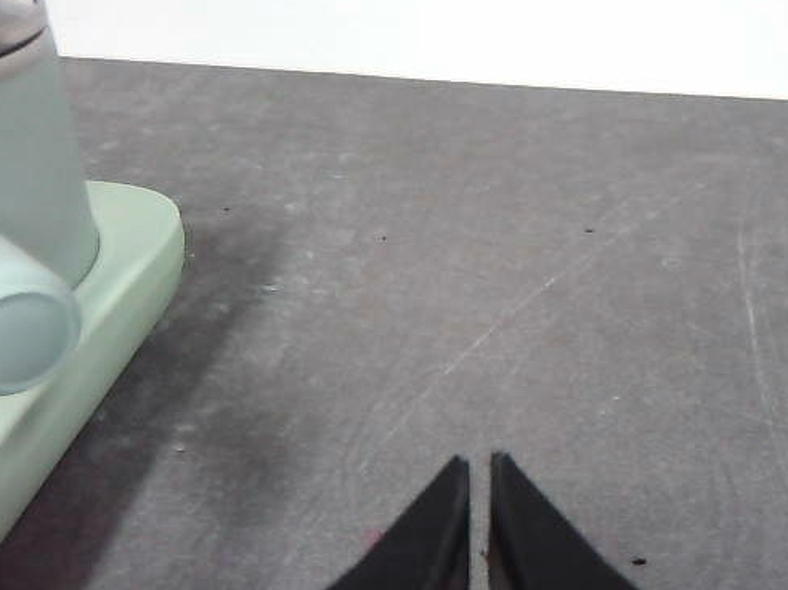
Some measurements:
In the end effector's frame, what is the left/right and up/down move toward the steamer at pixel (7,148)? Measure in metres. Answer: 0.147 m to the left and 0.036 m up
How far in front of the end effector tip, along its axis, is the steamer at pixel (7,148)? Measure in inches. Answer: 5.0 in
